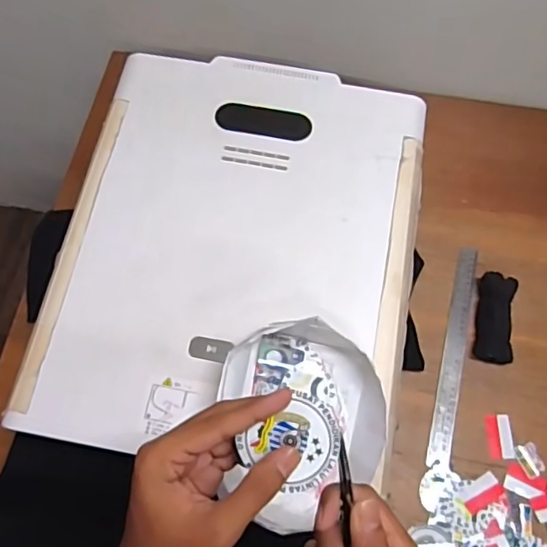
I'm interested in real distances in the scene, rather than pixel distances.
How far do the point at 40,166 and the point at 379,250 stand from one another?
1.550 metres

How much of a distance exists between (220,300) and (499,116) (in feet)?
2.118

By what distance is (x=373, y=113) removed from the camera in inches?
27.92

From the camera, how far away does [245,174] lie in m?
0.677

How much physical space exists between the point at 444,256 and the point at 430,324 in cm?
11.7

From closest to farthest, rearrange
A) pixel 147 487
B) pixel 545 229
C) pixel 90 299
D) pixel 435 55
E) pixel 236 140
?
pixel 147 487 < pixel 90 299 < pixel 236 140 < pixel 545 229 < pixel 435 55

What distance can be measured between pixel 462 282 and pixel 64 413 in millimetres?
572

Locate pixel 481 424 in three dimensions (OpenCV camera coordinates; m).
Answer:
(0.277, 0.202, 0.746)

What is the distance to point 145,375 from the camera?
0.595 meters

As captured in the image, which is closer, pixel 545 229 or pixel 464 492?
pixel 464 492

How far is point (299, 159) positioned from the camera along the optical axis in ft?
2.249

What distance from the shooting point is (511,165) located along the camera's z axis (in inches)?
35.76

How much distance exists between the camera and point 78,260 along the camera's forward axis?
62.6 centimetres

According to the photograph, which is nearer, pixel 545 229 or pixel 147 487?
pixel 147 487

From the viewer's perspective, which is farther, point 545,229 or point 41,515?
point 545,229

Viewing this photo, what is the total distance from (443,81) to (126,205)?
0.674 m

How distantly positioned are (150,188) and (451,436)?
0.500m

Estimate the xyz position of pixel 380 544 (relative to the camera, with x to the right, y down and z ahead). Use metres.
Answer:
(0.064, 0.162, 0.330)

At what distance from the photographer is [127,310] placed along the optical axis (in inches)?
24.33

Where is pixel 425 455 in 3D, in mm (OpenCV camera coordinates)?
(199, 238, 724)

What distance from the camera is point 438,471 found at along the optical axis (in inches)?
28.02

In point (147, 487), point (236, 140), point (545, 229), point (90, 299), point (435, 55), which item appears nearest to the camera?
point (147, 487)

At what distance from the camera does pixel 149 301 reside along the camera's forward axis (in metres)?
0.623
